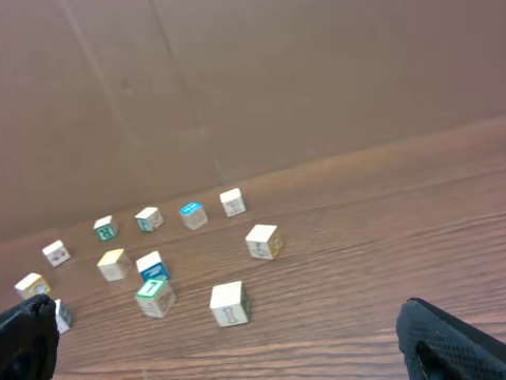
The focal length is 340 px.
Jaw opening for the white cube seen at (230, 302)? Answer in a sentence.
Answer: The white cube seen at (230, 302) has a width of 34 millimeters.
Which is nearest the camera out of the blue-topped cube seen at (193, 214) and the white cube seen at (230, 302)? Answer in a sentence.
Answer: Measured from the camera, the closer of the blue-topped cube seen at (193, 214) and the white cube seen at (230, 302) is the white cube.
